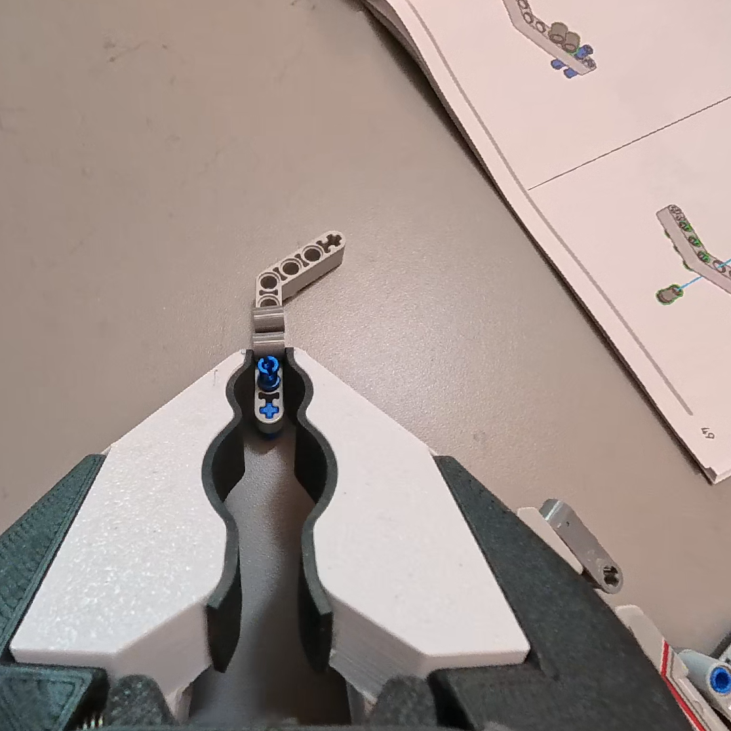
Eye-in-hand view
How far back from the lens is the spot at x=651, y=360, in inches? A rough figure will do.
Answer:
7 in
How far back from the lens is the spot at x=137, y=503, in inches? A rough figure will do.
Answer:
3 in
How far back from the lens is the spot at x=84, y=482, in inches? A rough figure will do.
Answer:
3 in
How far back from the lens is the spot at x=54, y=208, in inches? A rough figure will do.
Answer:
6 in
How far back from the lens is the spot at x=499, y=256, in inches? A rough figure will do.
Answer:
7 in
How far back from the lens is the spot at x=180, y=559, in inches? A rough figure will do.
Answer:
3 in
